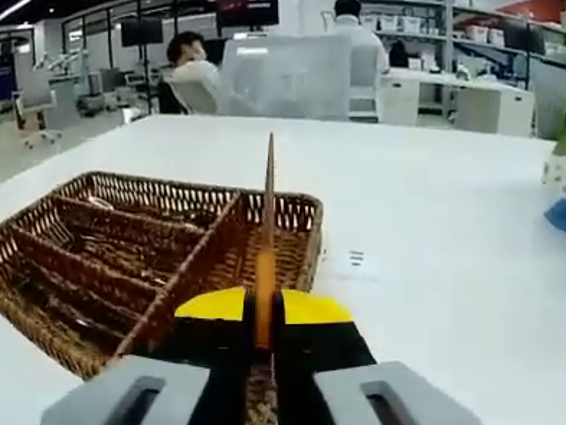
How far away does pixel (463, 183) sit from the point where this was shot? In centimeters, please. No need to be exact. 48 centimeters
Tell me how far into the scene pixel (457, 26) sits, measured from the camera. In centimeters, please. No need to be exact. 362 centimeters
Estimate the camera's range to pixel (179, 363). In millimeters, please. 71 millimeters
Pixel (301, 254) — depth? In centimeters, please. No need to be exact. 32 centimeters
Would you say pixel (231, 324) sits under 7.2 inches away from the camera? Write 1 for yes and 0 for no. 1
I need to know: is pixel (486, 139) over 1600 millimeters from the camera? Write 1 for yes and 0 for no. 0
